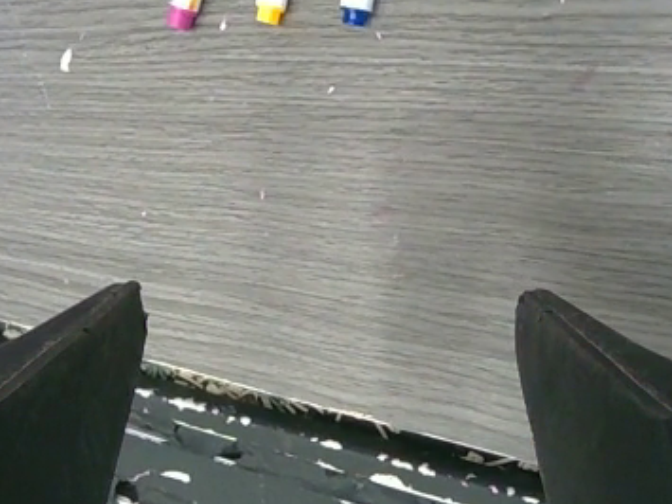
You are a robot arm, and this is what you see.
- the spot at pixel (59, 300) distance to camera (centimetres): 31
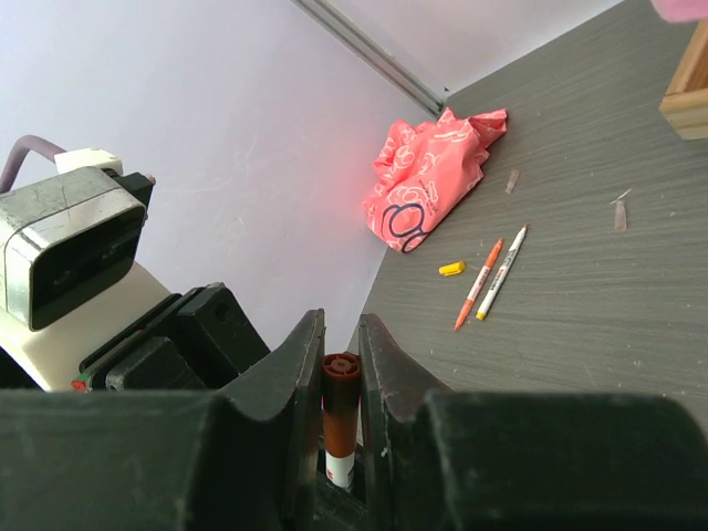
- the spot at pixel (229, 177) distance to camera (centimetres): 74
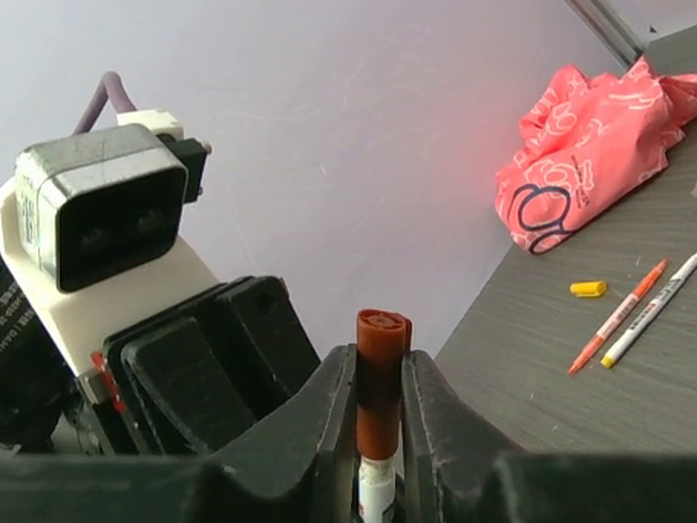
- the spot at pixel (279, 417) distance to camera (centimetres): 10
